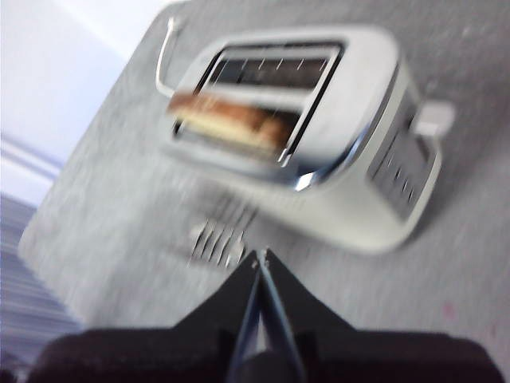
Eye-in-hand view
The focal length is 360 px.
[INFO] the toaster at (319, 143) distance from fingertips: 15.4 centimetres
